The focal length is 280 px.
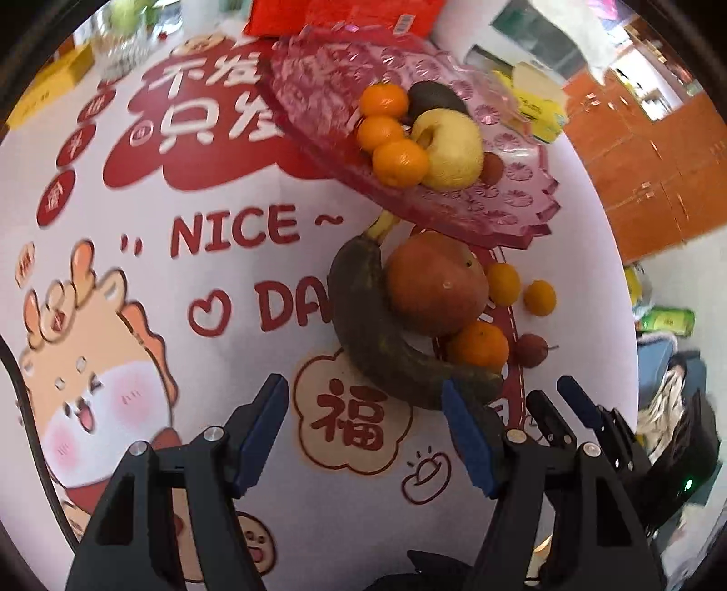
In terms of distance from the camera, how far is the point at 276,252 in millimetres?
179

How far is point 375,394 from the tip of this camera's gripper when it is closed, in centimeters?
5.6

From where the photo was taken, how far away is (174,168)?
163 millimetres

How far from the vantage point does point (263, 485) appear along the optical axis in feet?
0.477

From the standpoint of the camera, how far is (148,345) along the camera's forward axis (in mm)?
140

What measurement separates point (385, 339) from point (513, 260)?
181mm

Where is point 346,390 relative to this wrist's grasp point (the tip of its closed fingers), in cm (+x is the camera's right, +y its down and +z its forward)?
(-0.9, 1.8, 4.5)

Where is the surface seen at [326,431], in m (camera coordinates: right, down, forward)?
(-0.023, 0.078, 0.166)

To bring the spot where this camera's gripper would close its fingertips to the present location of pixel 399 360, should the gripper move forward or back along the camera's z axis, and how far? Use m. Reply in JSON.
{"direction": "forward", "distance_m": 0.022}

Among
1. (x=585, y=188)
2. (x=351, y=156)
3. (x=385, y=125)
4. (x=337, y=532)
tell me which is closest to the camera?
(x=337, y=532)

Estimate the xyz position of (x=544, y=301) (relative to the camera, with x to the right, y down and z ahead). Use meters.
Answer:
(0.170, -0.006, 0.220)

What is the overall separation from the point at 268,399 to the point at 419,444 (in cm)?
13.4

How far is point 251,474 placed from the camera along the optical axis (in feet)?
0.231

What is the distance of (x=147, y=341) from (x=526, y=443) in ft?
0.665

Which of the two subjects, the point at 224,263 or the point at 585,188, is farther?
the point at 585,188

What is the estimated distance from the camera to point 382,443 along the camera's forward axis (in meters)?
0.176

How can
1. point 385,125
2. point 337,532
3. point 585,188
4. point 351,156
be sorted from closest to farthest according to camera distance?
point 337,532
point 385,125
point 351,156
point 585,188

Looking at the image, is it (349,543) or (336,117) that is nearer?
(349,543)

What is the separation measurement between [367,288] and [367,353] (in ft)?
0.121

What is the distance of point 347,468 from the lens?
0.165 m

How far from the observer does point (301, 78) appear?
0.165 meters

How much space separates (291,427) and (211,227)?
14.3cm

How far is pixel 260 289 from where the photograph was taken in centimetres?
17.1

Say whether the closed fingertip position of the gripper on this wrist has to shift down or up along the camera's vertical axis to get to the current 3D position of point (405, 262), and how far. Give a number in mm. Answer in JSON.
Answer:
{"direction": "up", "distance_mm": 61}

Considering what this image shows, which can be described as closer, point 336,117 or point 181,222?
point 181,222

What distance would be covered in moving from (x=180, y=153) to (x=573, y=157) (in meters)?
0.677

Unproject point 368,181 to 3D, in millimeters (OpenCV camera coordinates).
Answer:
(4, -65, 133)
